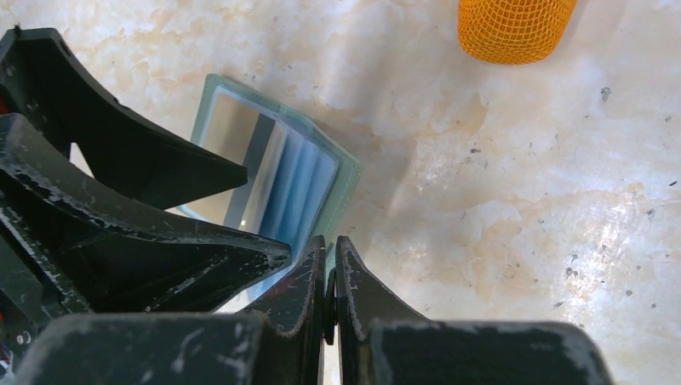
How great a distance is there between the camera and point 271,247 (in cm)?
16.9

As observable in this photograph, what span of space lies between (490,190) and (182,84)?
0.221 m

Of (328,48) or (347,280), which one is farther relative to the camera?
(328,48)

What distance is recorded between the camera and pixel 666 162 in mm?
154

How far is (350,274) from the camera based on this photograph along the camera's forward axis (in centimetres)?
10.1

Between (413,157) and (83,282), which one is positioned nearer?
(83,282)

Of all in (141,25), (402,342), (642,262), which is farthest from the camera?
(141,25)

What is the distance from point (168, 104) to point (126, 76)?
0.167 ft

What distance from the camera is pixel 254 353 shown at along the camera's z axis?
1.26 inches

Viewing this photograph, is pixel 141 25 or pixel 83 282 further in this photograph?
pixel 141 25

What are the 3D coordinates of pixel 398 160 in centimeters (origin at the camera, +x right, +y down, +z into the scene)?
(3.2, -1.8, 20.4)

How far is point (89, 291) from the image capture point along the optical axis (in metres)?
0.121

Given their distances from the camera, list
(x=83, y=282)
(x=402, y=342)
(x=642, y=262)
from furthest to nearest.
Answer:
(x=642, y=262) > (x=83, y=282) > (x=402, y=342)

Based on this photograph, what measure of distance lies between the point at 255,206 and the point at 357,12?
13.1cm

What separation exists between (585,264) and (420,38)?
0.138 metres

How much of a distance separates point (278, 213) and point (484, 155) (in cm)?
11.8

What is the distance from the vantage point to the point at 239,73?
24.4 centimetres

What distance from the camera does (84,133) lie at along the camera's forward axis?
0.175 metres

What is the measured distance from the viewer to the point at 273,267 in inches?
6.88

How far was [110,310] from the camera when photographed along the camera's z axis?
0.437 feet

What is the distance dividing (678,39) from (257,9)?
0.216 meters

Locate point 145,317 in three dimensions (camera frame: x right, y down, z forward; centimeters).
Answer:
(-1.8, 1.1, 3.4)

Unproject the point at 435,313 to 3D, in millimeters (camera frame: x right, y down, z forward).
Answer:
(53, 67, 205)
